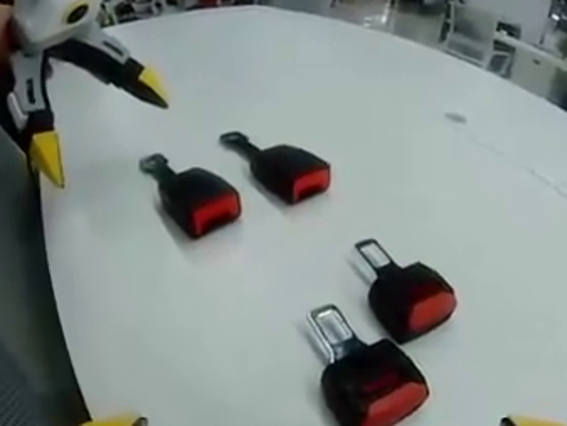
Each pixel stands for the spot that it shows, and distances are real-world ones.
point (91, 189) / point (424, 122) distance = 20 in
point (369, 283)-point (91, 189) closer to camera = point (369, 283)
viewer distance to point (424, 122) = 22 in
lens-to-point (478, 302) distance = 10 in
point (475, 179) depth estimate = 17 in
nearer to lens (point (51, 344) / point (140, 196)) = point (51, 344)
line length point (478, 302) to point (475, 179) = 9 in
